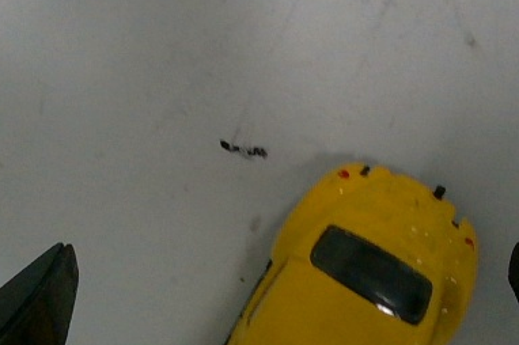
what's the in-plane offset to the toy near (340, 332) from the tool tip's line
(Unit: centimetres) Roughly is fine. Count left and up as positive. [-1, -2]
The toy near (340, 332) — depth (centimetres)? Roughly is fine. 11
